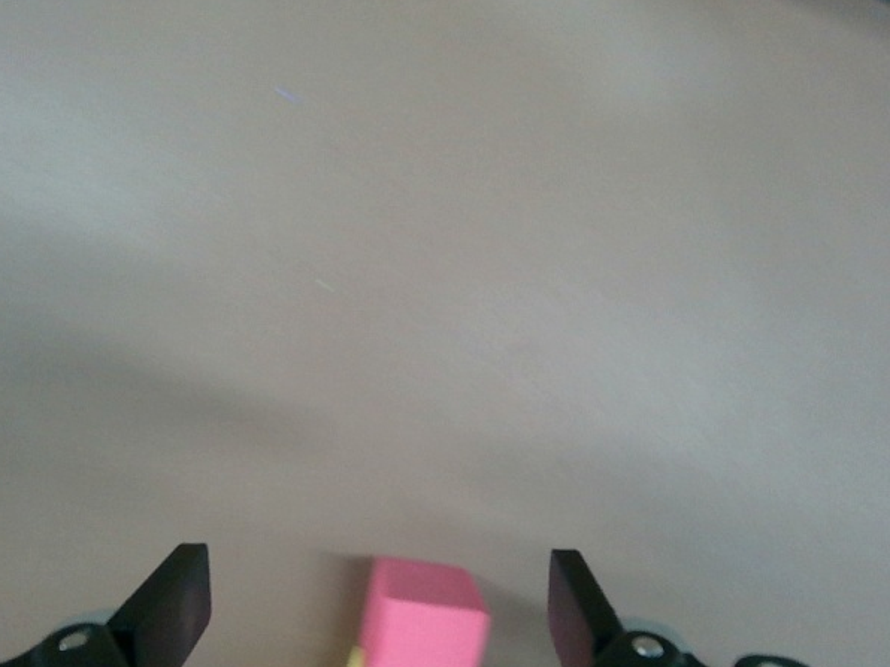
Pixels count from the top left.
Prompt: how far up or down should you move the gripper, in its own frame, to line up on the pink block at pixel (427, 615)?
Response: down: 8.9 cm

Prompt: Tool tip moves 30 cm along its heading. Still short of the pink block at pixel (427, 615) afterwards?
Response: no

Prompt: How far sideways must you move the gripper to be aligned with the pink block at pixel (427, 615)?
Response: right: 1.6 cm

